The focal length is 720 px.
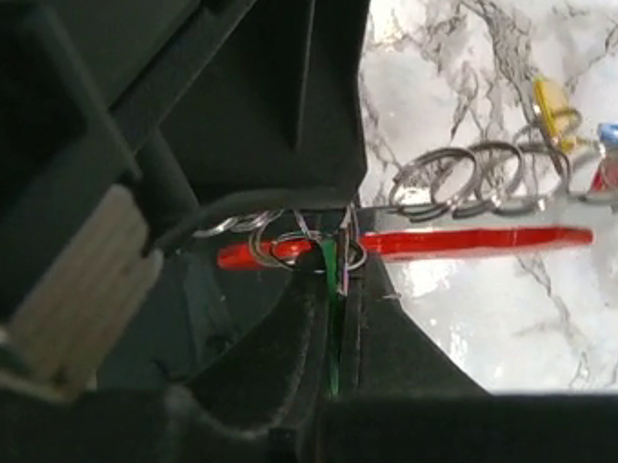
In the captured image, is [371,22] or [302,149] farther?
[371,22]

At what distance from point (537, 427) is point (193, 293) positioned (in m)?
0.351

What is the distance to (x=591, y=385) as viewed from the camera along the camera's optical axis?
31.5cm

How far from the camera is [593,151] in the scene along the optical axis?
11.57 inches

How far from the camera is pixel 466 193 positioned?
317mm

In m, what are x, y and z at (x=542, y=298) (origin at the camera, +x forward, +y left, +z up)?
(0.316, -0.105, -0.030)

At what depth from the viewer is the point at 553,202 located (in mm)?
304

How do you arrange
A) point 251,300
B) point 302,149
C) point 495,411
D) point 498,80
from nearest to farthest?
point 495,411 < point 302,149 < point 498,80 < point 251,300

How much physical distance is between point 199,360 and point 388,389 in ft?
1.026

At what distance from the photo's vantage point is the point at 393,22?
31.5cm

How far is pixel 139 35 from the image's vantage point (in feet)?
0.140

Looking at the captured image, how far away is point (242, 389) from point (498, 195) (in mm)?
251

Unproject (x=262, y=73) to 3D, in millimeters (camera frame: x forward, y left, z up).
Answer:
(108, 7, 24)

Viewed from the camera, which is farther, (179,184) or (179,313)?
(179,313)

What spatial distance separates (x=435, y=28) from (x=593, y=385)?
0.576 ft

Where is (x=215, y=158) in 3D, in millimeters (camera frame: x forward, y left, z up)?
(103, 13, 10)

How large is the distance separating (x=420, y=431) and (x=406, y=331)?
6.8 cm

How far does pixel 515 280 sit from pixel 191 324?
166mm

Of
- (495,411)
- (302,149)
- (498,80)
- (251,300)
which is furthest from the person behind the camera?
(251,300)

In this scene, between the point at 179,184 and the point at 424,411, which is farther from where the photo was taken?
the point at 179,184

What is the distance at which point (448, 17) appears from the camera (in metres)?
0.306

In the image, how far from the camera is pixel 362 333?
0.100 meters

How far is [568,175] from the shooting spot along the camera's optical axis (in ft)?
0.982
